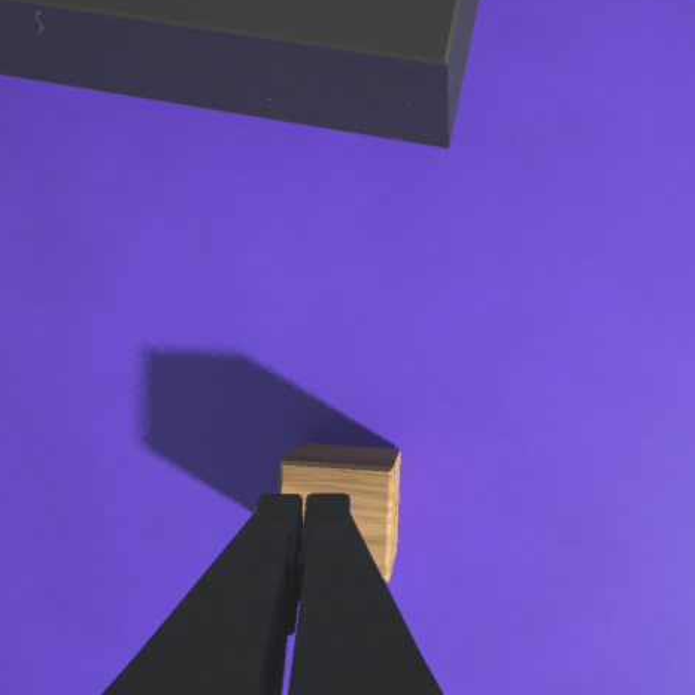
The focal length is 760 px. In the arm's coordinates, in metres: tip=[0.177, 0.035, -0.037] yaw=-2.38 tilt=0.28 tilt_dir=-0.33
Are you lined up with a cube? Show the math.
Cube: pixel (355, 479)
Spot straight below the gripper: (339, 475)
Error right in the picture: about 0.005 m
Error up in the picture: about -0.001 m
Picture right, in the arm's axes = (cos(yaw), sin(yaw)) = (cos(-2.38), sin(-2.38)) = (-0.724, -0.690)
Picture up, in the arm's axes = (-sin(yaw), cos(yaw)) = (0.690, -0.724)
Move = error right * picture right + error up * picture up = 0.005 * (-0.724, -0.690) + (-0.001) * (0.690, -0.724) = (-0.004, -0.003) m
New position = tip + move = (0.177, 0.035) + (-0.004, -0.003) = (0.173, 0.032) m
Distance to move = sqrt((-0.004)^2 + (-0.003)^2) = 0.005 m
Lined up (within 0.02 m)? 0.005 < 0.02, so yes
